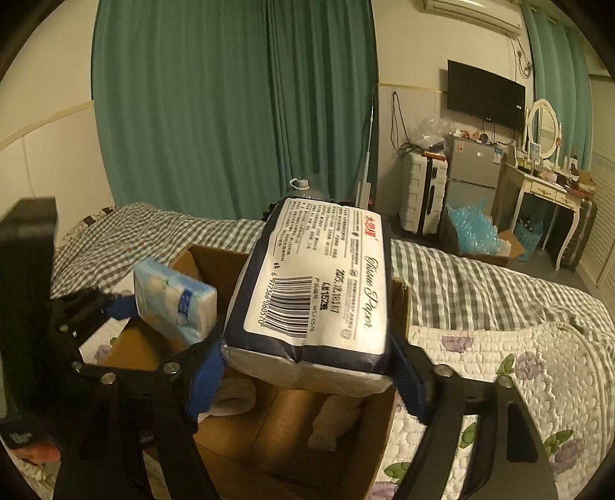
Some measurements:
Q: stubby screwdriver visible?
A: nope
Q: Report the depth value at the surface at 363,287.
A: 10.6 cm
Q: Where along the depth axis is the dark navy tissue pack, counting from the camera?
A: 10.4 cm
